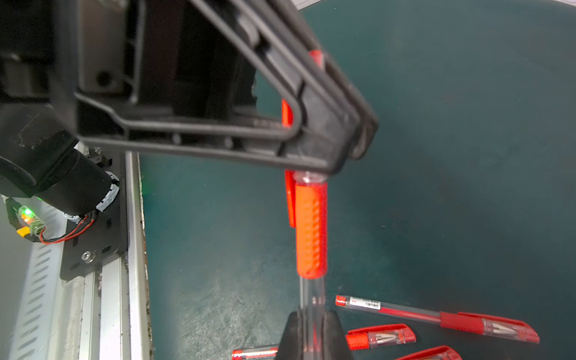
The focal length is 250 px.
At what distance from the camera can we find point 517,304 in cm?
18.7

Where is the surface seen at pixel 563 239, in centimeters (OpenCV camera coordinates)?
(24.6, 5.0, 20.4)

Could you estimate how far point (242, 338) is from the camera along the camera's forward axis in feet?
0.730

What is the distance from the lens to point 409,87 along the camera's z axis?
1.171 ft

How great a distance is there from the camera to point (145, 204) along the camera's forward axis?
34.4cm

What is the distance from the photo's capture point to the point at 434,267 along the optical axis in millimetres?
216

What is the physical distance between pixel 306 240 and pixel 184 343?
214 mm

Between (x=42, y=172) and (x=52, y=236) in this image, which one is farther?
(x=52, y=236)

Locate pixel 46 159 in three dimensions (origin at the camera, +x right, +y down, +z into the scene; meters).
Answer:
(-0.234, -0.018, 0.266)

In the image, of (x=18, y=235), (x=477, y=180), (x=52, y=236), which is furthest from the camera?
(x=18, y=235)

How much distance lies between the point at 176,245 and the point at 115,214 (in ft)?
0.314

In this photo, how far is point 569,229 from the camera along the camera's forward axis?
0.679ft

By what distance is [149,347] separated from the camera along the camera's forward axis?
0.782 feet

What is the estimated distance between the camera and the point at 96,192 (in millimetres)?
326

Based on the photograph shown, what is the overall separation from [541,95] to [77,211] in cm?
59.1

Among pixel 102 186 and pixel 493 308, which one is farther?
pixel 102 186

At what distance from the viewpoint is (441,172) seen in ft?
0.879

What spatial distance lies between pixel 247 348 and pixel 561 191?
12.95 inches

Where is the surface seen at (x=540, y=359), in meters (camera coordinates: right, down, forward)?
(0.183, 0.122, 0.166)

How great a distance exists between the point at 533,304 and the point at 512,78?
0.284 metres

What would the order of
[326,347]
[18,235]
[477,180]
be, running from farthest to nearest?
[18,235]
[477,180]
[326,347]

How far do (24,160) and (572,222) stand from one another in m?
0.507
